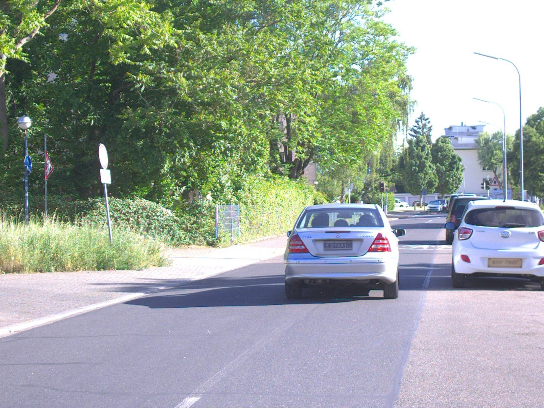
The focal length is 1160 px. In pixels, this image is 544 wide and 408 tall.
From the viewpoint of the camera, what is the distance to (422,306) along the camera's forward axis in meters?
17.0

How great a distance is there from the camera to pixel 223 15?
36726mm

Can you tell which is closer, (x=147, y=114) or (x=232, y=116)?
(x=147, y=114)

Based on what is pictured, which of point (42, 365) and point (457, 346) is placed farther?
point (457, 346)

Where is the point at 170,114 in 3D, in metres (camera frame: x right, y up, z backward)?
(-2.95, 2.57, -33.68)

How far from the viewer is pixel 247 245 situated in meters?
40.2

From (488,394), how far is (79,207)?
27544 mm

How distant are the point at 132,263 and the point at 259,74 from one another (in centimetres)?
1063

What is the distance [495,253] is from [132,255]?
34.3 ft

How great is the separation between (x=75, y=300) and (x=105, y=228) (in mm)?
9130

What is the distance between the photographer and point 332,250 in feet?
52.9

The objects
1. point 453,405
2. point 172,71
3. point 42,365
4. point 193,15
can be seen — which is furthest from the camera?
point 193,15

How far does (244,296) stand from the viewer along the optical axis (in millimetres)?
19643

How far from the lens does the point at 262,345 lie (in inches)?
482

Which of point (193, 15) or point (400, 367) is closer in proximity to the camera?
point (400, 367)

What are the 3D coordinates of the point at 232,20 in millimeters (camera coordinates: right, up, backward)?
(-1245, 5772, -36794)

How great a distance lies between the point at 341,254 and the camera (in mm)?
16155

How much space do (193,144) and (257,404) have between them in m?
26.7

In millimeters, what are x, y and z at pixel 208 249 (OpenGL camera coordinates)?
(-2031, -1455, -37316)

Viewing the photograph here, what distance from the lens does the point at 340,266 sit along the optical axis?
16.1 metres

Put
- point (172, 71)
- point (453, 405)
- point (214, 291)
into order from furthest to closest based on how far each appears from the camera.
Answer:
1. point (172, 71)
2. point (214, 291)
3. point (453, 405)

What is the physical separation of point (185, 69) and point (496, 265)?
17.3 m

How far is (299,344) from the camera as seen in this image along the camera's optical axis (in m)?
12.3
